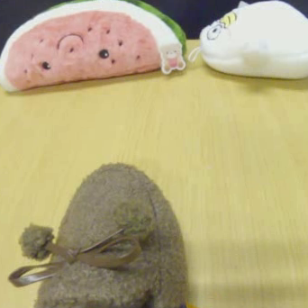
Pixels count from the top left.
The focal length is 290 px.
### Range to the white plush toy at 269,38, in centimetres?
Roughly 32.8 centimetres.

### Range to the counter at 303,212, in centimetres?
Roughly 21.2 centimetres.

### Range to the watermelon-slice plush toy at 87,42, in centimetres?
Roughly 38.3 centimetres.

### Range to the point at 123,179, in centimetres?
Roughly 18.6 centimetres.

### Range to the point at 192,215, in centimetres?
Roughly 22.1 centimetres.

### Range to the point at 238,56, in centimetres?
Roughly 36.1 centimetres.

